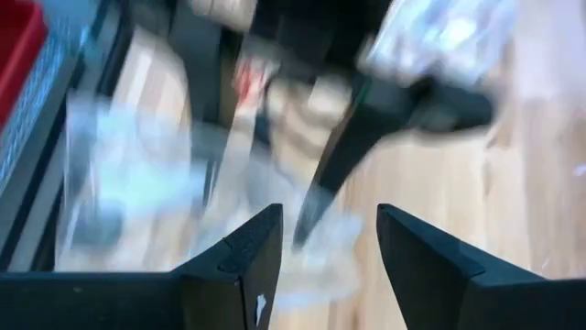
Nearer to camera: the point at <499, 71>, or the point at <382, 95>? point at <382, 95>
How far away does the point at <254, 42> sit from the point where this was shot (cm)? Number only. 13.1
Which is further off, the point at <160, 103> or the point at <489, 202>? point at <160, 103>
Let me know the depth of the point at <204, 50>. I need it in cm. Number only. 11.8
